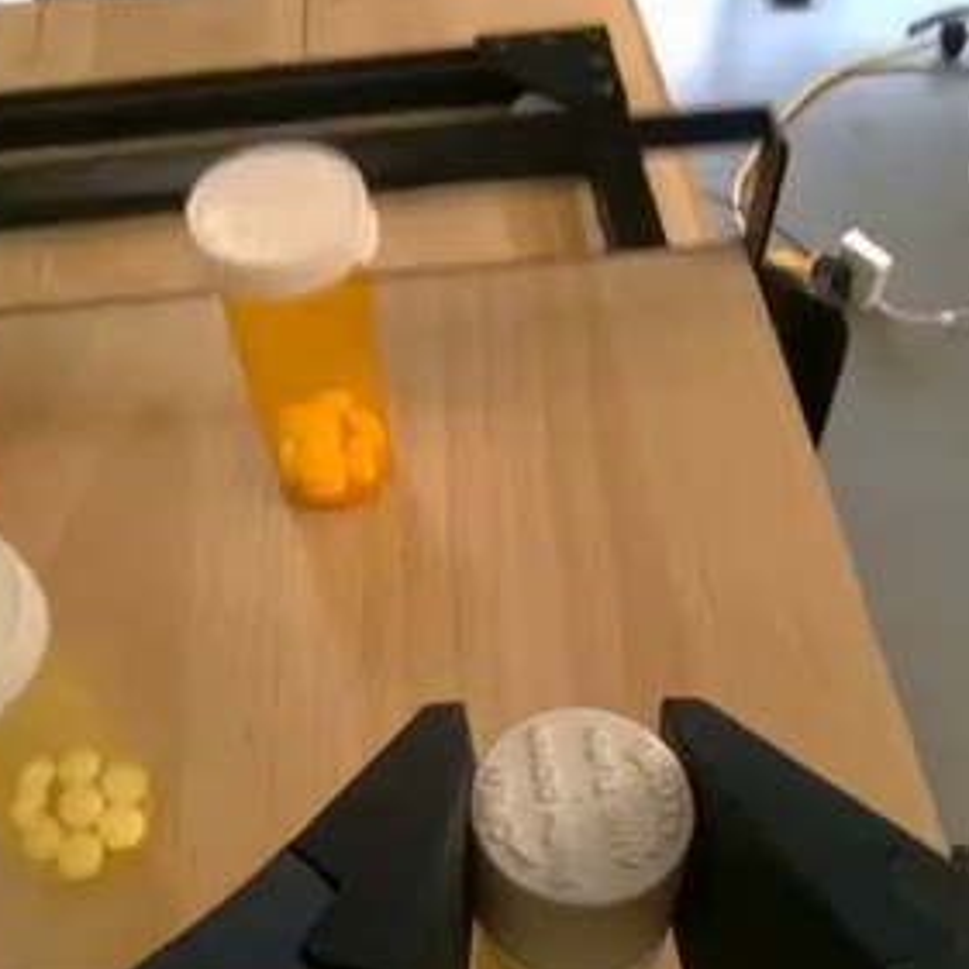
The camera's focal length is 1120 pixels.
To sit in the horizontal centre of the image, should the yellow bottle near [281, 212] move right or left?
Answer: Right
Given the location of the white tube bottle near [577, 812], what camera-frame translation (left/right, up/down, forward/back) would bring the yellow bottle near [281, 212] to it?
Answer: Right: 3.5 cm, down: 6.9 cm, back: 7.2 cm
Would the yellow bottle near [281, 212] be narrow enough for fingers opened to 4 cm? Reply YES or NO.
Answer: YES
